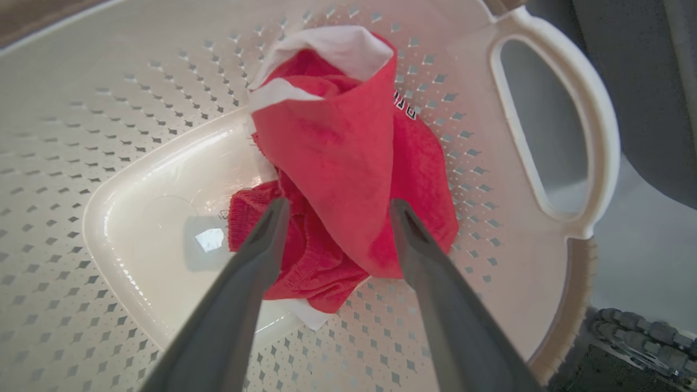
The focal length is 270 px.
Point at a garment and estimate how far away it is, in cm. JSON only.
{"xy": [359, 167], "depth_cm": 13.2}
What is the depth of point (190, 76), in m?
0.16
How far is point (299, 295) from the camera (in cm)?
19.3
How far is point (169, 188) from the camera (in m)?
0.22
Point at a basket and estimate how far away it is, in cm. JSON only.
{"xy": [124, 82], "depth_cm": 13.3}
